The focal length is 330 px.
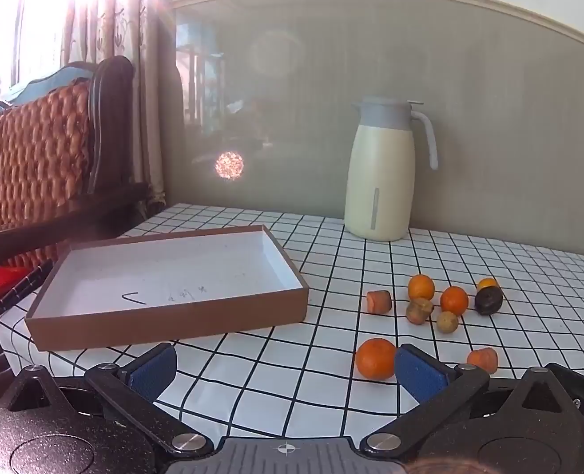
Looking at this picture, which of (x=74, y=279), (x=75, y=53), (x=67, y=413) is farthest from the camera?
(x=75, y=53)

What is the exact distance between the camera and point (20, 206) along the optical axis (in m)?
0.694

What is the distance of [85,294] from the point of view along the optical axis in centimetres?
40.1

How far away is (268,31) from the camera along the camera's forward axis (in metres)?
0.661

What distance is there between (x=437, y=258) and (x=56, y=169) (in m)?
0.868

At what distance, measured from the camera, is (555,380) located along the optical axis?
0.071 meters

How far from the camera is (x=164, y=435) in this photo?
58mm

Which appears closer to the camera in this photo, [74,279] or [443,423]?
[443,423]

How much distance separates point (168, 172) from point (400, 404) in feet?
2.579

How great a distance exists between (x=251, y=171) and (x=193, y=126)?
7.65 inches

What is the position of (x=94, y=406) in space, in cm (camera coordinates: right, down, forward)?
(-5.7, 4.8, 7.5)

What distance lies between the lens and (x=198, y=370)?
0.295 meters

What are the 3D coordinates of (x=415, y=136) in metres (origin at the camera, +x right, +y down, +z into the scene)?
(0.261, -0.218, 0.650)

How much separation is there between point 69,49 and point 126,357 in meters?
0.907

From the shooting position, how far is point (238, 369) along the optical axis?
30.2 centimetres

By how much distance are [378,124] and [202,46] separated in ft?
1.576

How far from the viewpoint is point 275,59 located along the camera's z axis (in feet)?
2.234

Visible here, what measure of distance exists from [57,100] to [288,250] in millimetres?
712

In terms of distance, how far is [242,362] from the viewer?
31.1cm

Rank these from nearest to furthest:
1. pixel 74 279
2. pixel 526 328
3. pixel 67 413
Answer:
pixel 67 413, pixel 526 328, pixel 74 279

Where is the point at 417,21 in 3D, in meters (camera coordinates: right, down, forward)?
(0.271, -0.476, 0.576)

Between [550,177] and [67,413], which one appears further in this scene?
[550,177]

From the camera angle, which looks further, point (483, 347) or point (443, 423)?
point (483, 347)
